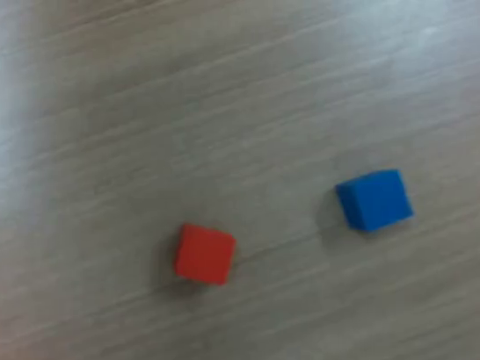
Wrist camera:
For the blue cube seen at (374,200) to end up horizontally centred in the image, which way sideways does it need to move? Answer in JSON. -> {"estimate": "left"}
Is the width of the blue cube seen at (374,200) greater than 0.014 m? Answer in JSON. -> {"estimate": true}
